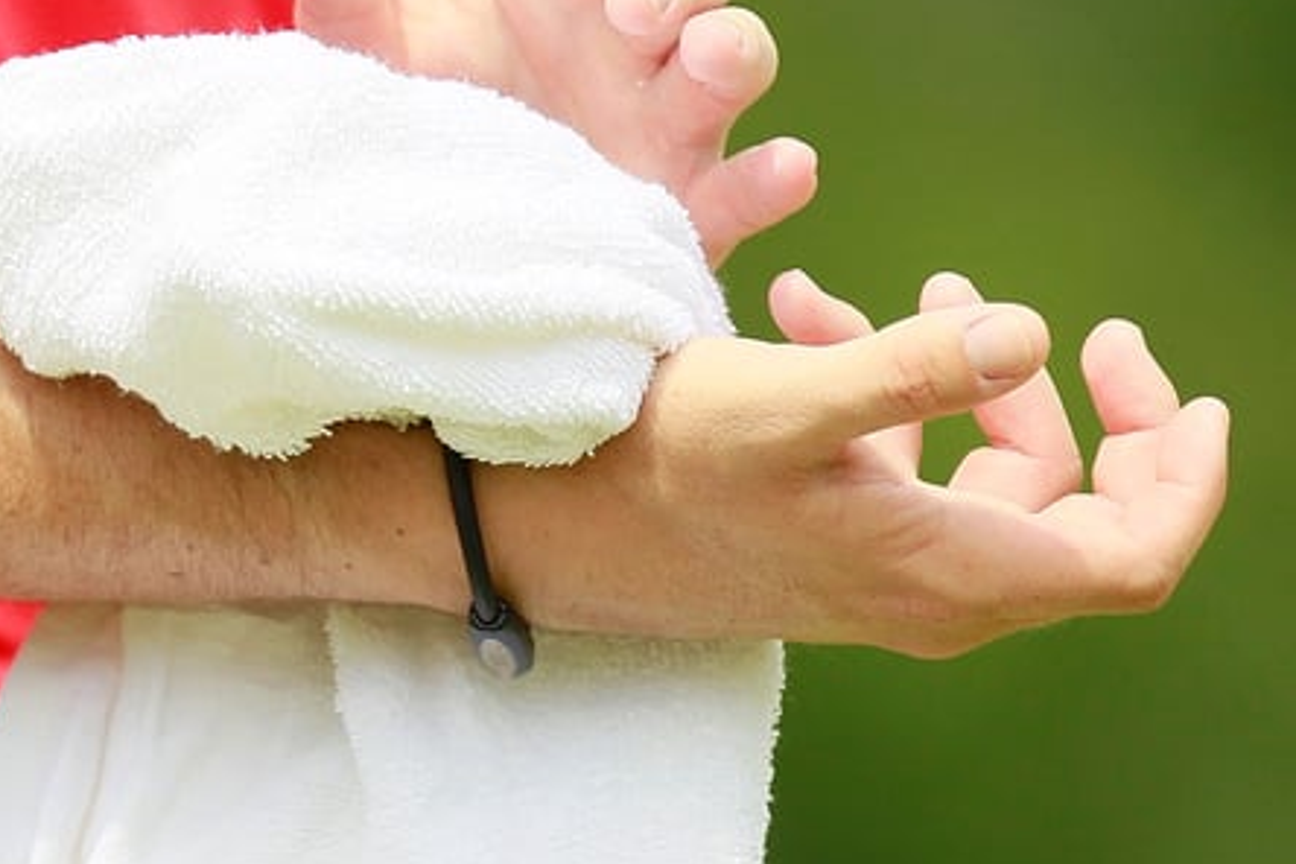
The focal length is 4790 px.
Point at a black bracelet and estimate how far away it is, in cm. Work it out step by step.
Position in the image: (486, 596)
Endpoints: (445, 445), (512, 675)
Size in the image = √((512 - 445)² + (675 - 445)²) = 240 px
Physical size ≈ 5.2 cm
Depth = focal length × physical size / size in the image = 4790 × 5.2 / 240 = 103.8 cm
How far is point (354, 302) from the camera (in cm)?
98.7
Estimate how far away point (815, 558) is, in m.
1.01
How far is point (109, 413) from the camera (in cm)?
104.2
